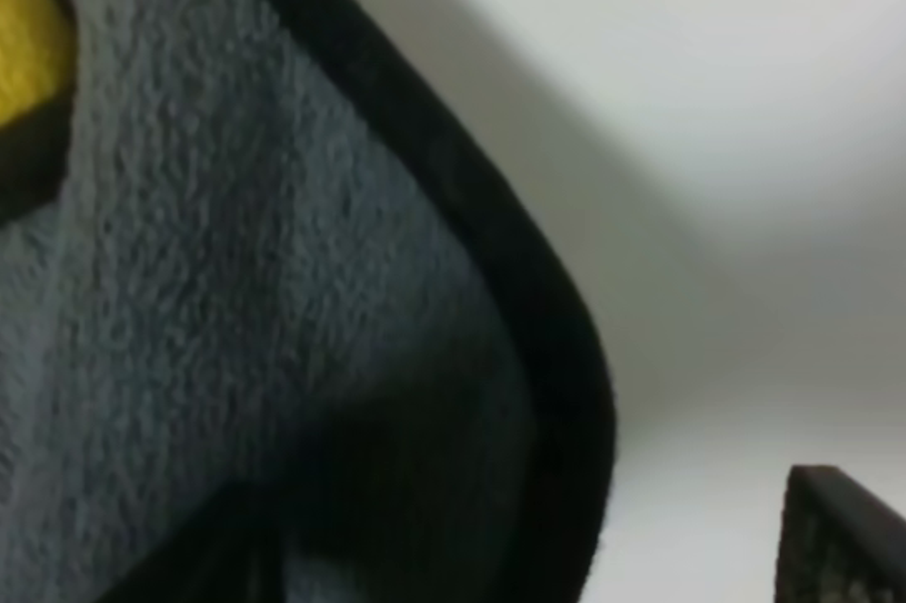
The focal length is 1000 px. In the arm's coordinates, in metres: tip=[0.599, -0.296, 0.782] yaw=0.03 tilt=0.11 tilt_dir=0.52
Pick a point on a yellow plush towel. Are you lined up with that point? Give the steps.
Yellow plush towel: pixel (17, 39)
Where the gripper would land: (490, 392)
Error right in the picture ≈ -0.055 m
Error up in the picture ≈ 0.059 m
Picture right, in the arm's axes = (cos(yaw), sin(yaw)) = (cos(0.03), sin(0.03)) = (1.000, 0.030)
Picture up, in the arm's axes = (-sin(yaw), cos(yaw)) = (-0.030, 1.000)
Move = error right × picture right + error up × picture up = -0.055 × (1.000, 0.030) + 0.059 × (-0.030, 1.000) = (-0.057, 0.057) m
New position = tip + move = (0.599, -0.296) + (-0.057, 0.057) = (0.542, -0.239) m
Distance to move = √((-0.057)² + 0.057²) = 0.081 m
Lined up (within 0.02 m)? 0.081 ≥ 0.02, so no
